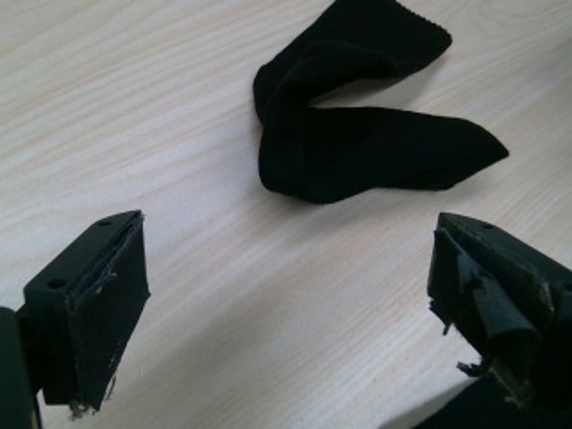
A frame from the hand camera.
Estimate the distance from the camera to pixel (245, 381). [cm] Digits only.
15

How far does the camera sit from pixel (174, 192) (cm)? Digits only.
17

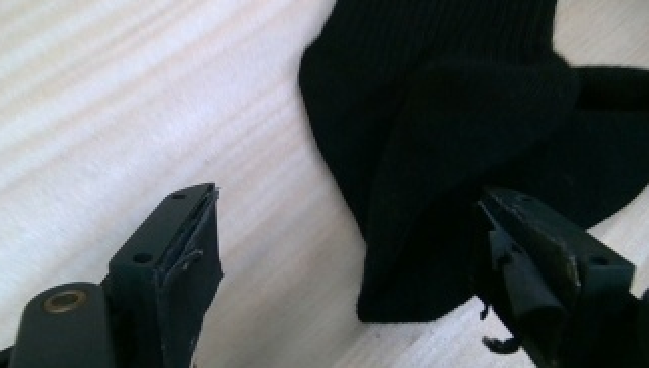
Estimate the distance from the camera to pixel (314, 145). [cm] Digits only.
14

How far does the camera sit from pixel (222, 29) (cm)? Digits only.
14

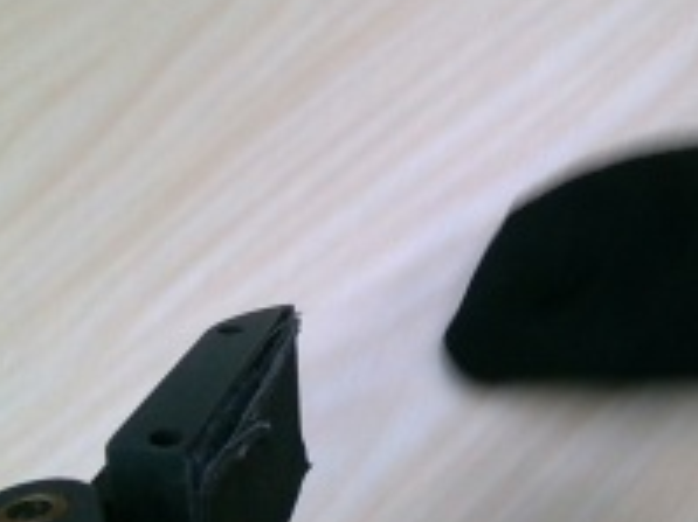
Estimate the distance from the camera to pixel (520, 246). [cm] Digits only.
18

How far does the camera sit from pixel (233, 33) (cm)? Digits only.
23

